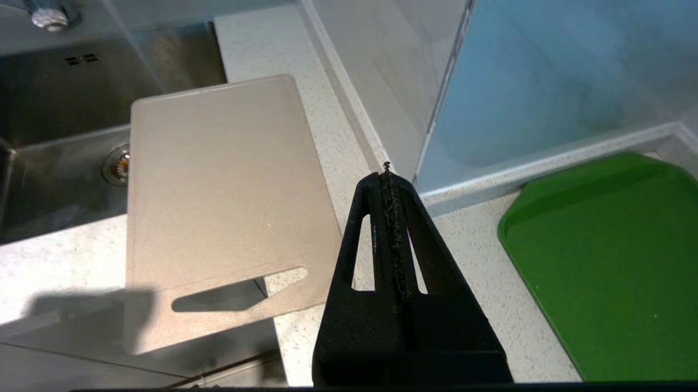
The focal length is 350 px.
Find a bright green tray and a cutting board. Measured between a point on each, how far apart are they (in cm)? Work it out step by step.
Bright green tray: at (600, 221), depth ≈ 45.0 cm
Cutting board: at (233, 221), depth ≈ 43.8 cm
Offset across the image ≈ 47.2 cm
Depth offset = 45.0 - 43.8 = 1.2 cm
Distance = √(offset across the image² + depth offset²) = √(47.2² + 1.2²) = 47.2 cm
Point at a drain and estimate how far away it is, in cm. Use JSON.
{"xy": [115, 167], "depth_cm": 72.1}
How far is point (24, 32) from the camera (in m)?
0.618
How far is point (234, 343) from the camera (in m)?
0.845
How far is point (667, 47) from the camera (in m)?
0.316
